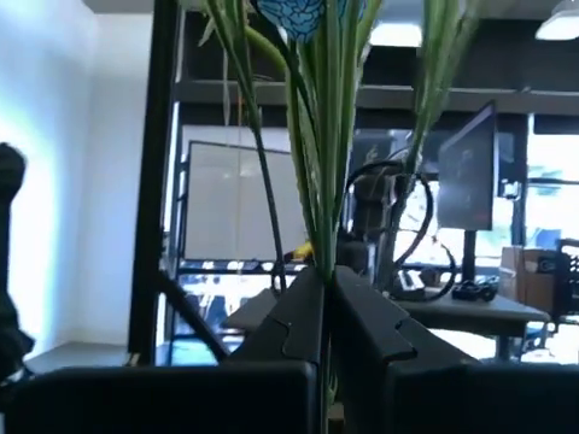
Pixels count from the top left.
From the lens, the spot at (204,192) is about three hundred fifty centimetres away.
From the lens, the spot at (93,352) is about three hundred twenty-one centimetres away.
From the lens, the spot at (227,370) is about four centimetres away.
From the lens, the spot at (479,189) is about one hundred five centimetres away.
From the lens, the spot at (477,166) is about one hundred eight centimetres away.
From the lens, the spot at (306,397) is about four centimetres away.
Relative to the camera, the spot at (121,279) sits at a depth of three hundred eighteen centimetres.
